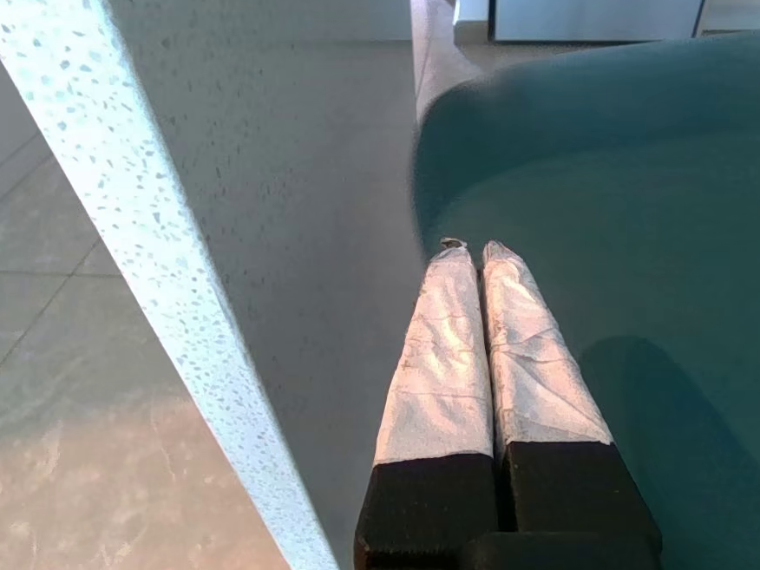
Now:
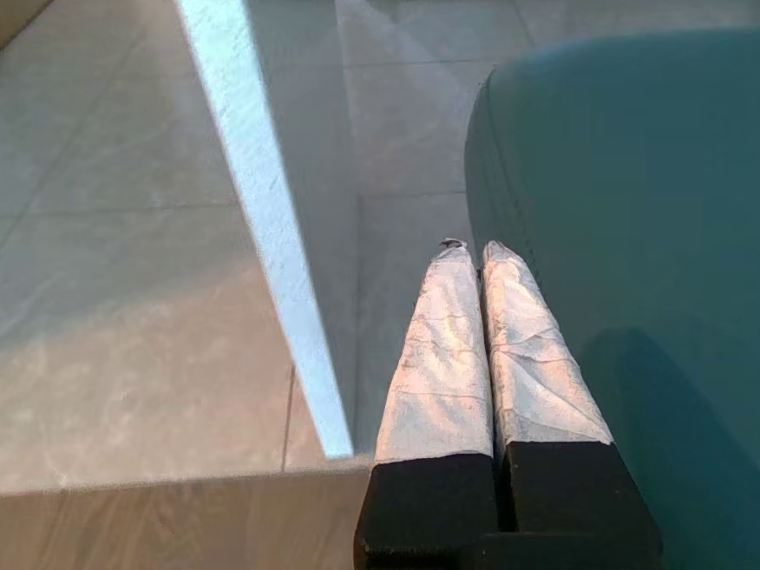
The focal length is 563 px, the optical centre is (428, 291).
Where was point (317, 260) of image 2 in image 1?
[335, 472]
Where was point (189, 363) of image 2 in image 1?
[206, 485]
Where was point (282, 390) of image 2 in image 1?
hidden
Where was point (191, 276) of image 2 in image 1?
hidden
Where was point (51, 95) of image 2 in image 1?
hidden
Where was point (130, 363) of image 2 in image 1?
[143, 476]
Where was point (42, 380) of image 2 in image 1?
[49, 483]
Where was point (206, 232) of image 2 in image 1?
hidden
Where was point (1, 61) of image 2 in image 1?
hidden
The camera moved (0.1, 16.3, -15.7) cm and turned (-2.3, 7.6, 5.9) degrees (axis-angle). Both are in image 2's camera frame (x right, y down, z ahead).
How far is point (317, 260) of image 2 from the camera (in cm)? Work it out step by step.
In image 1: (335, 472)
Lens distortion: small
Without the rotation = (335, 472) rotated by (2.3, -7.6, -5.9) degrees = (276, 465)
Shift in y = 465 − 260 = 205 px
Pixels from centre = 465 − 291 = 174 px
Depth = (focal length × move down − pixels from centre × move ahead) / shift = (563 × 16.3 − 174 × (-15.7)) / 205 = (9176.9 − (-2731.8)) / 205 = 11908.7 / 205 = 58.1 cm
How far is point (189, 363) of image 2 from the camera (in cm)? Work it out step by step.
In image 1: (206, 485)
Lens distortion: small
Without the rotation = (206, 485) rotated by (2.3, -7.6, -5.9) degrees = (140, 498)
Shift in y = 498 − 363 = 135 px
Pixels from centre = 498 − 291 = 207 px
Depth = (focal length × move down − pixels from centre × move ahead) / shift = (563 × 16.3 − 207 × (-15.7)) / 135 = (9176.9 − (-3249.9)) / 135 = 12426.8 / 135 = 92.1 cm
